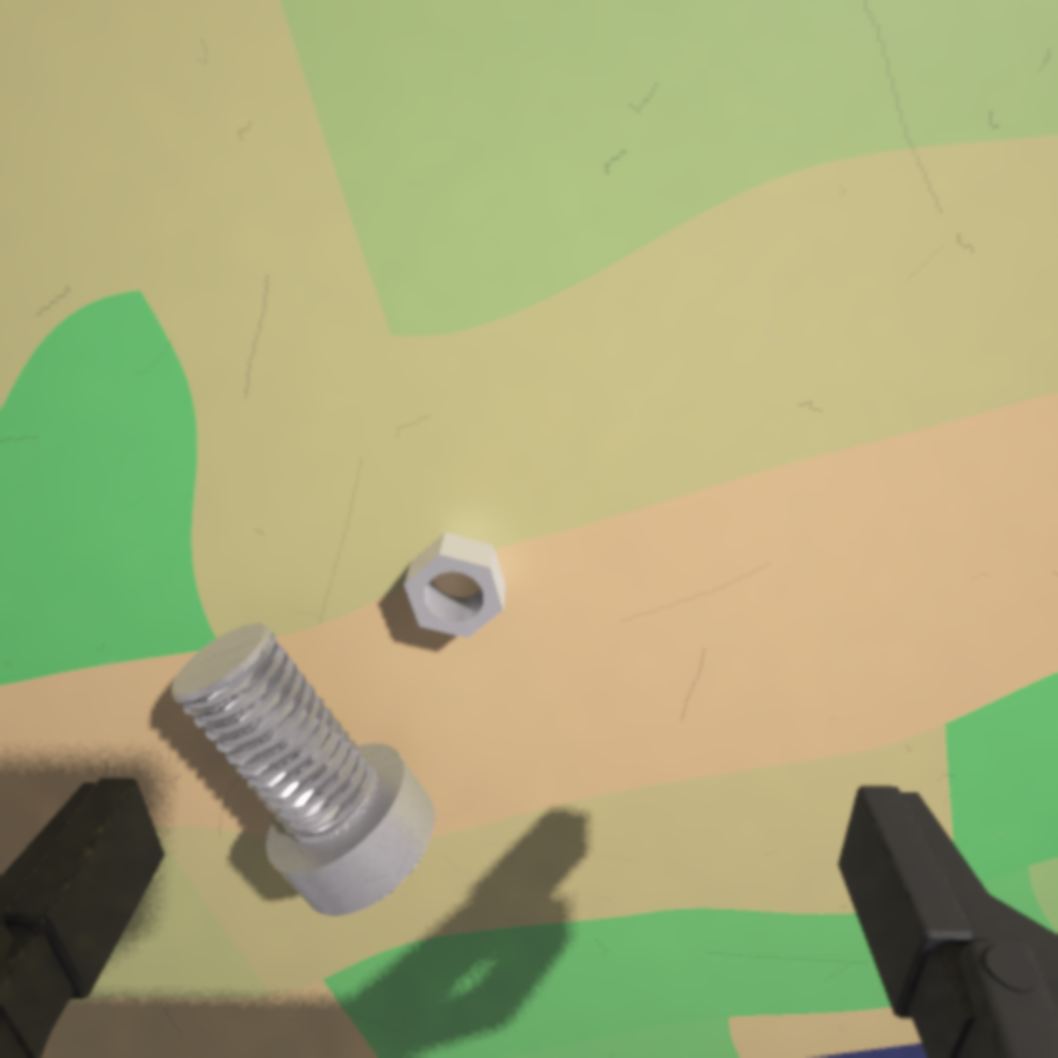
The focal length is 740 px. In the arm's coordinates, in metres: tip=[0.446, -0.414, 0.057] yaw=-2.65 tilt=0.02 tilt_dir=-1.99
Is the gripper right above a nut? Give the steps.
Nut: pixel (446, 605)
Spot straight below the gripper: (507, 627)
Error right in the picture ≈ -0.011 m
Error up in the picture ≈ 0.008 m
Picture right, in the arm's axes = (cos(yaw), sin(yaw)) = (cos(-2.65), sin(-2.65)) = (-0.882, -0.472)
Picture up, in the arm's axes = (-sin(yaw), cos(yaw)) = (0.472, -0.882)
Move = error right · picture right + error up · picture up = -0.011 · (-0.882, -0.472) + 0.008 · (0.472, -0.882) = (0.013, -0.002) m
Goal = tip + move = (0.446, -0.414) + (0.013, -0.002) = (0.459, -0.416) m
Length of the move = √(0.013² + (-0.002)²) = 0.013 m
Lined up (within 0.02 m)? 0.013 < 0.02, so yes
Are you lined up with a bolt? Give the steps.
Bolt: pixel (308, 773)
Spot straight below the gripper: (507, 627)
Error right in the picture ≈ -0.036 m
Error up in the picture ≈ -0.016 m
Picture right, in the arm's axes = (cos(yaw), sin(yaw)) = (cos(-2.65), sin(-2.65)) = (-0.882, -0.472)
Picture up, in the arm's axes = (-sin(yaw), cos(yaw)) = (0.472, -0.882)
Move = error right · picture right + error up · picture up = -0.036 · (-0.882, -0.472) + (-0.016) · (0.472, -0.882) = (0.024, 0.031) m
Goal = tip + move = (0.446, -0.414) + (0.024, 0.031) = (0.470, -0.383) m
Length of the move = √(0.024² + 0.031²) = 0.039 m
Lined up (within 0.02 m)? 0.039 ≥ 0.02, so no
